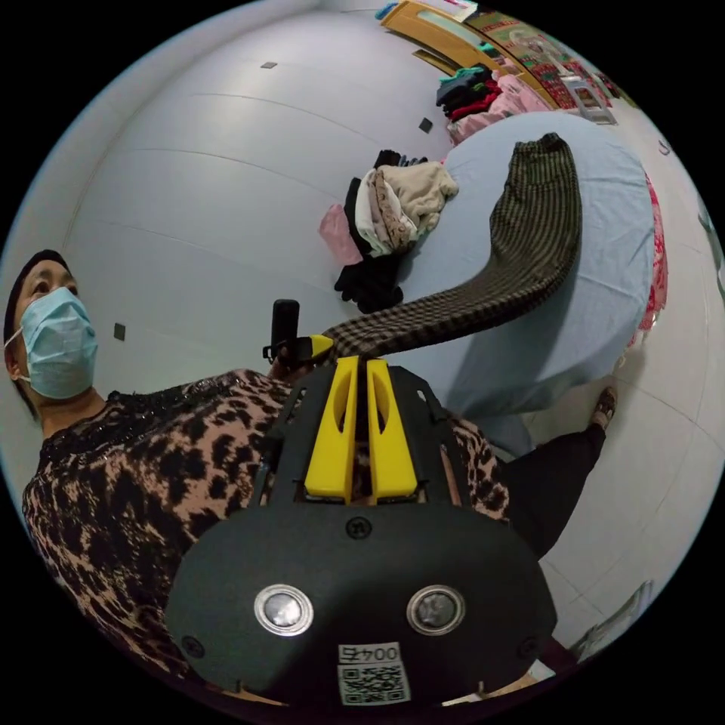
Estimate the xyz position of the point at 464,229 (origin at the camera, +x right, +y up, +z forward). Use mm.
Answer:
(367, 499, 606)

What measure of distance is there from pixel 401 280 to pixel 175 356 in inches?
56.46

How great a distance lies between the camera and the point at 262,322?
1.190 meters

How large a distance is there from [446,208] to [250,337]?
1.272 m

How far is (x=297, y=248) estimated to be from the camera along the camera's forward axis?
1100 mm

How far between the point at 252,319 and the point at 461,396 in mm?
1196

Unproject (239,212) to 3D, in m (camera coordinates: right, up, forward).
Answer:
(-0.712, 0.900, 0.894)

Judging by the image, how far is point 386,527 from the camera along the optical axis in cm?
4.5

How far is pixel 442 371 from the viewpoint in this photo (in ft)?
1.911

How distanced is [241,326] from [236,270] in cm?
33.9

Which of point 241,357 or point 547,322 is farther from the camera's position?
point 241,357

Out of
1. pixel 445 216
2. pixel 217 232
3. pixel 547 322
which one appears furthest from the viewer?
pixel 217 232

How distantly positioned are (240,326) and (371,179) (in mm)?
1069

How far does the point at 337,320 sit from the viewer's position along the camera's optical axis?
1361mm

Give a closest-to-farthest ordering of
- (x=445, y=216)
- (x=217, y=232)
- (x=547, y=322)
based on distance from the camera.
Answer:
1. (x=547, y=322)
2. (x=445, y=216)
3. (x=217, y=232)

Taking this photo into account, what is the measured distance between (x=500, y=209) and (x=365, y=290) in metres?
0.615

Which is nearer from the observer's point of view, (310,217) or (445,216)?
(445,216)

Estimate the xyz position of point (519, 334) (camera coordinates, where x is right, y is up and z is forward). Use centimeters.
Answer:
(35.1, 7.5, 39.2)

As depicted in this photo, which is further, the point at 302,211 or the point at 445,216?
the point at 302,211

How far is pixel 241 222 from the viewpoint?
92.3 cm

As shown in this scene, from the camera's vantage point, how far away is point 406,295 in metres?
0.844

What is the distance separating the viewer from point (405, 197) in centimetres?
72.5

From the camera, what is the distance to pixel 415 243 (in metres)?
0.880
